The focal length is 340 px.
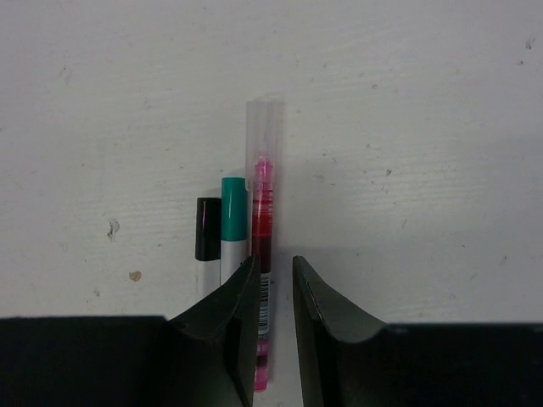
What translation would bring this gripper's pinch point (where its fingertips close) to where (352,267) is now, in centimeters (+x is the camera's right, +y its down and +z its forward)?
(3.8, 1.1, 1.7)

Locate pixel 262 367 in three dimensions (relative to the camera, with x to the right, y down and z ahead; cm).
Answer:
(-0.8, 7.9, 16.5)

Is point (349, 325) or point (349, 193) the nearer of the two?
point (349, 325)

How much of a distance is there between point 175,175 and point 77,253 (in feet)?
0.23

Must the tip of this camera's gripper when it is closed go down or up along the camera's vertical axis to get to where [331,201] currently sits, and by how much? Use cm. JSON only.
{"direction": "up", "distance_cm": 2.2}

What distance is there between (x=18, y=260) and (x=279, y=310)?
147mm

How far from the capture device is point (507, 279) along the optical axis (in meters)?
0.16

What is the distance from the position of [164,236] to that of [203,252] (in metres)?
0.03

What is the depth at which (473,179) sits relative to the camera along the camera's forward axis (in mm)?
160

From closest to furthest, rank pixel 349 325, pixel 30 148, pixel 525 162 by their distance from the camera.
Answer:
pixel 349 325 < pixel 525 162 < pixel 30 148

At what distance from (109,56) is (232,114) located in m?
0.07

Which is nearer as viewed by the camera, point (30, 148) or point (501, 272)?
point (501, 272)

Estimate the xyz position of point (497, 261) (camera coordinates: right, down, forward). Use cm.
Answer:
(10.6, 2.6, 16.0)

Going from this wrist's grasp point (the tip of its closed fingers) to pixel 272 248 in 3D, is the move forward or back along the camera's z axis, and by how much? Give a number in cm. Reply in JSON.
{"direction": "forward", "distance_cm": 1.9}

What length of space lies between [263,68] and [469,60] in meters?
0.10

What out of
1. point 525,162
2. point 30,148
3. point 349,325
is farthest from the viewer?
point 30,148

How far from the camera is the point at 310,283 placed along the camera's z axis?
0.10 m

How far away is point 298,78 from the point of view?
0.17 m

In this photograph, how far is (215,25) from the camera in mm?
170

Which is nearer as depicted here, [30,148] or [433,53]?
[433,53]

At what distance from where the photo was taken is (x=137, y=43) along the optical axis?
0.17 m

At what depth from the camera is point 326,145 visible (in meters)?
0.17

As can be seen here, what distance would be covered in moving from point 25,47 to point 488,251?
10.37 inches

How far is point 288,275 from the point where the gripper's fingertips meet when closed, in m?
0.03

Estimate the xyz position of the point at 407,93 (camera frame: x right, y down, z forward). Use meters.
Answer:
(0.063, -0.056, 0.162)

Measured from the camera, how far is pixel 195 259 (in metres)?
0.17

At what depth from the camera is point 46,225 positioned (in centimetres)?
18.1
